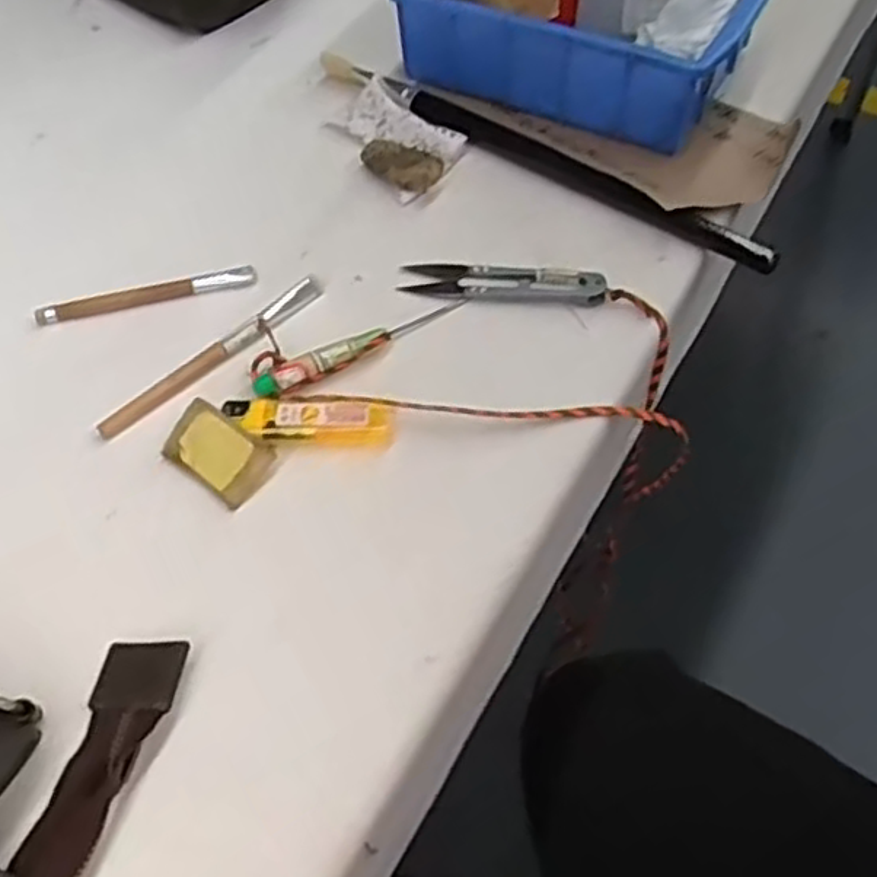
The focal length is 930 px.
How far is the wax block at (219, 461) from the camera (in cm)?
40.8
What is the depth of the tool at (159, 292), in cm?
47.7
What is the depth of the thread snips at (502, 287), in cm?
46.8
